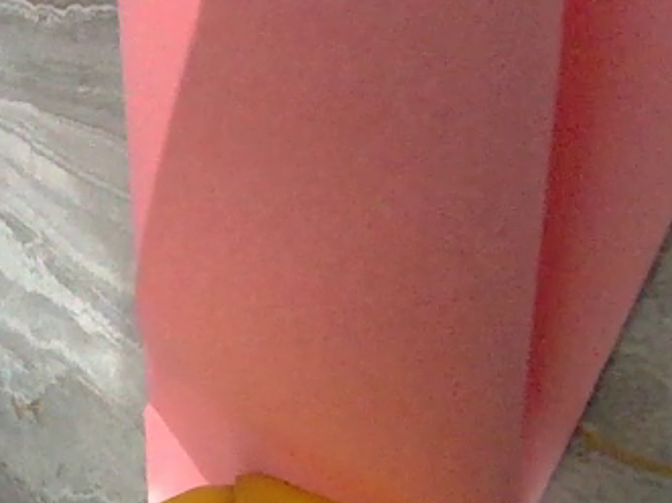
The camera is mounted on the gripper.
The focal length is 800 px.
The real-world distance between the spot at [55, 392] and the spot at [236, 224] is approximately 6.2 cm.
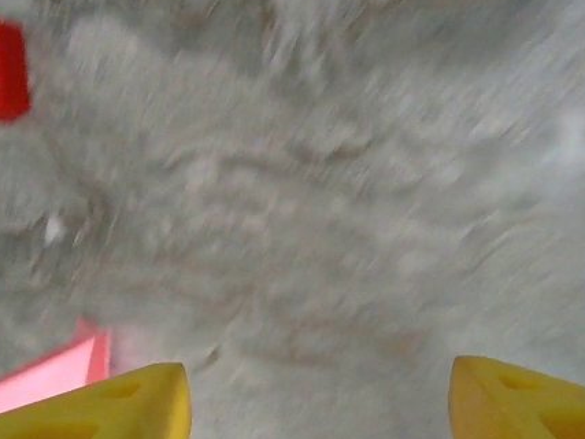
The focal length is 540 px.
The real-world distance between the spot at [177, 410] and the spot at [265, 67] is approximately 18.5 cm.
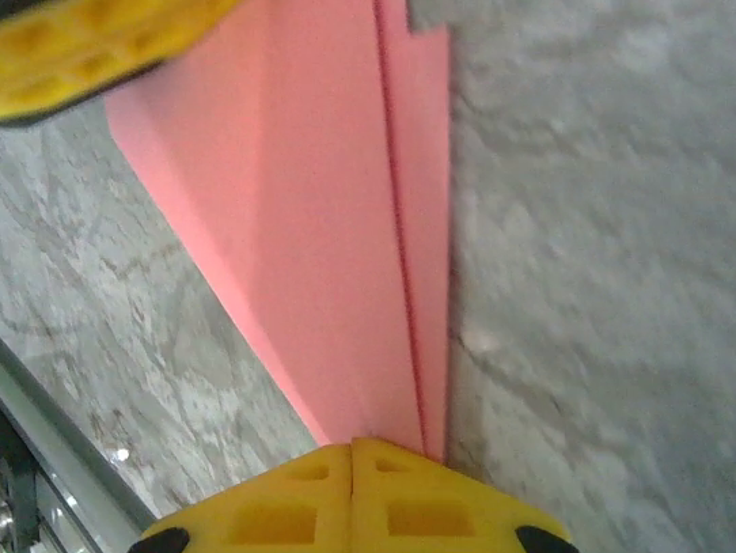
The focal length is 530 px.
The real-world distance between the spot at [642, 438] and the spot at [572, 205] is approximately 2.9 cm.
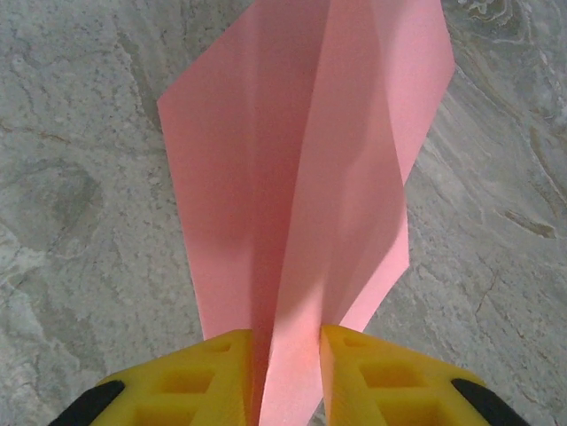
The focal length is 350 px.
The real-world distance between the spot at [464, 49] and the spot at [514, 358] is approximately 14.1 cm.
